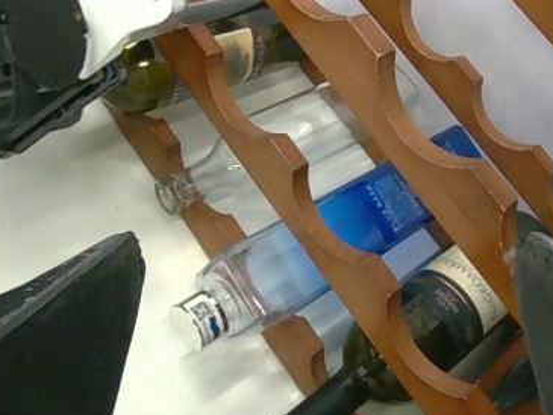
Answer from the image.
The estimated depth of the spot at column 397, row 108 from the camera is 33.0 centimetres.
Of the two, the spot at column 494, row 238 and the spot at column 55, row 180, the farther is the spot at column 55, row 180.
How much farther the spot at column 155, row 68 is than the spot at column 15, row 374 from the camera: 39.7 centimetres.
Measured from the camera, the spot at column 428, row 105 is 60.3 centimetres away.
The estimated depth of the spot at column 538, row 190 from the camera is 50.9 centimetres.
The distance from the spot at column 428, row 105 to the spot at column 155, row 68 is 25.7 centimetres.
